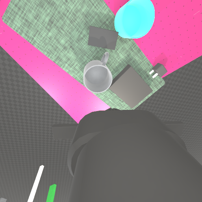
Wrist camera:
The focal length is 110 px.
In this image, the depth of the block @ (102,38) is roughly 0.333 metres.
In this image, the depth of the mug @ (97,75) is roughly 0.413 metres.
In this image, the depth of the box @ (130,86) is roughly 0.420 metres.
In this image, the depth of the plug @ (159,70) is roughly 0.400 metres.
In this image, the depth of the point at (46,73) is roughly 0.392 metres.
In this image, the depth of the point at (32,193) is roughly 1.404 metres.
